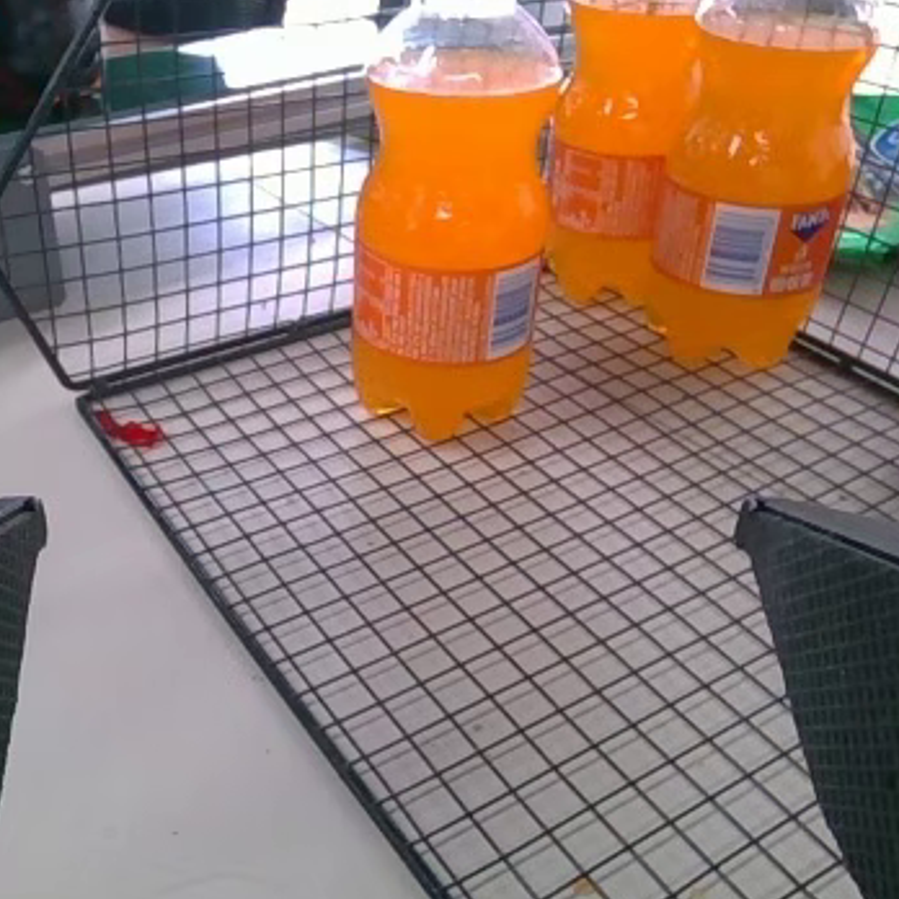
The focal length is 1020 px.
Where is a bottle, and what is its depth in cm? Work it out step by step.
Pixel: (466, 73)
Opposite edges: (375, 164), (542, 179)
Size in the image = √((542 − 375)² + (179 − 164)²) = 168 px
True size ≈ 5.1 cm
Depth = focal length × true size ÷ size in the image = 1020 × 5.1 ÷ 168 = 31.0 cm
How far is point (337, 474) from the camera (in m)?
0.337
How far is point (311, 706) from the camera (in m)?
0.257
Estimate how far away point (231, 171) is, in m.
0.537
